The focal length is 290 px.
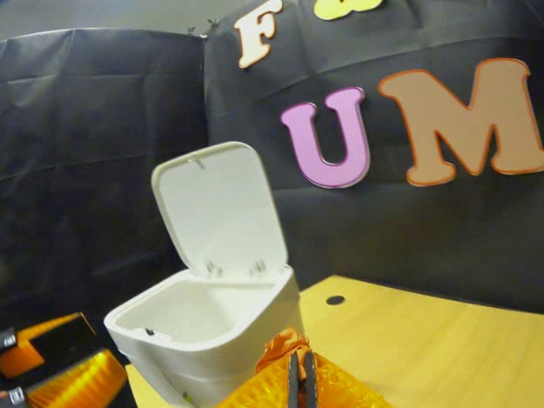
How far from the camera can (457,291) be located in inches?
21.82

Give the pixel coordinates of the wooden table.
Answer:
(492, 367)

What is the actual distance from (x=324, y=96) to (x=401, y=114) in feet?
0.78

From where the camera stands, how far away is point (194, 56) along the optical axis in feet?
3.92

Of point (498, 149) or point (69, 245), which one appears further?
point (69, 245)

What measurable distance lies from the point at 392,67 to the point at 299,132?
1.153 ft

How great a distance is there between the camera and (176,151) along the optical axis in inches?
43.13

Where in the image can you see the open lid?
(220, 206)

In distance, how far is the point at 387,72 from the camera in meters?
0.61

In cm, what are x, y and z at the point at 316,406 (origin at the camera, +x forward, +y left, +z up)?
(7.3, -1.4, -7.7)

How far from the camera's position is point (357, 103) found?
0.69m

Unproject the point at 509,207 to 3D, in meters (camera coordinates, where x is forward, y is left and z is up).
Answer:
(0.448, -0.485, 0.020)

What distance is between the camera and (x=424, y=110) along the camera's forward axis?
562mm

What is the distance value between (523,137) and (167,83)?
1263 mm

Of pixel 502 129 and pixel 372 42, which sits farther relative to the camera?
pixel 372 42

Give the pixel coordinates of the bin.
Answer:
[196,341]

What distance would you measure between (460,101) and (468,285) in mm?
482

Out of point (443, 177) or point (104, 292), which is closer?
point (443, 177)

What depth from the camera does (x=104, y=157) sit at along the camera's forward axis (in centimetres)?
95.1

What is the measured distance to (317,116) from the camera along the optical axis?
0.79 metres
